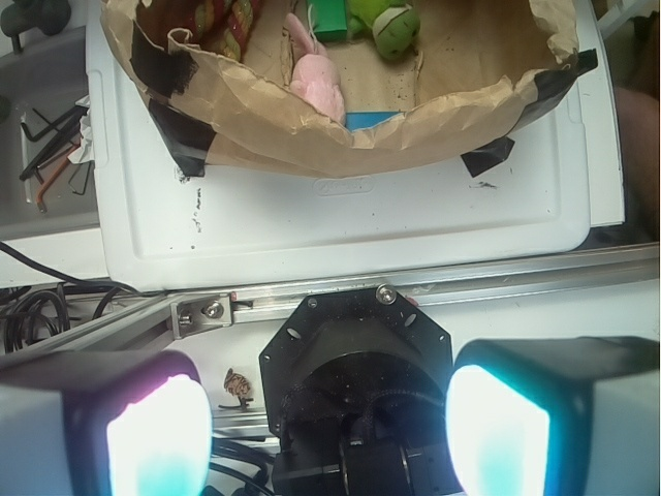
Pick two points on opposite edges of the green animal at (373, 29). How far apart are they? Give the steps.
Real span ~ 5.5 cm
Opposite edges: (349, 29), (418, 29)
Span in the image = 418 - 349 = 69 px
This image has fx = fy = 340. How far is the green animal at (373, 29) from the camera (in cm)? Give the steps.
Depth = focal length * real span / span in the image = 340 * 5.5 / 69 = 27.1 cm
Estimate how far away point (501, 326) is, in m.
0.269
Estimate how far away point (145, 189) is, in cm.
28.0
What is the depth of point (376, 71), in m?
0.275
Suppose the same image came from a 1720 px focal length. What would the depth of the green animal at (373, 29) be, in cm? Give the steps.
Depth = focal length * real span / span in the image = 1720 * 5.5 / 69 = 137.1 cm
